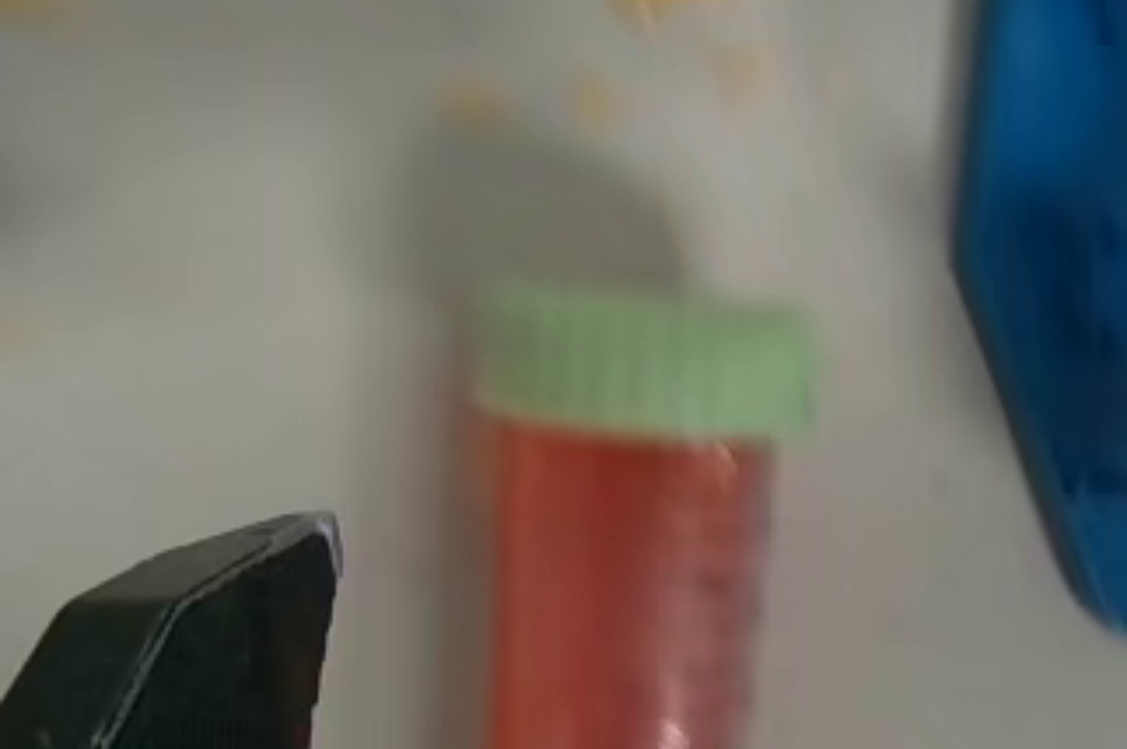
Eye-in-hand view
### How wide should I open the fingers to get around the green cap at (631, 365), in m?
0.014 m.

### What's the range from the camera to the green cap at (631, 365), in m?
0.131 m.

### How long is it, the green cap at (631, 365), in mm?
34 mm.

